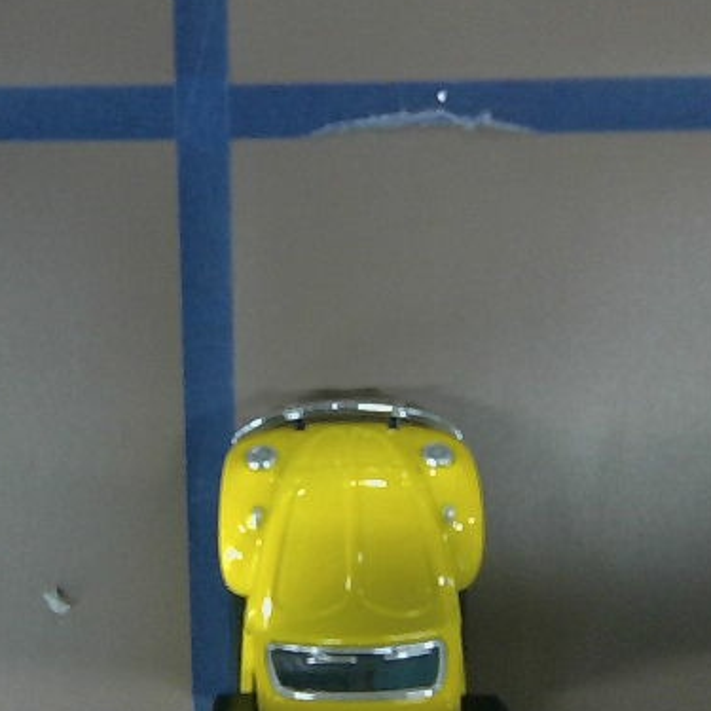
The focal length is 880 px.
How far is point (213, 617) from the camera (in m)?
0.180
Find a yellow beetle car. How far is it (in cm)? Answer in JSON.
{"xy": [351, 507], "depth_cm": 15.0}
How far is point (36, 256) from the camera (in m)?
0.170
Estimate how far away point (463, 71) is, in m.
0.165
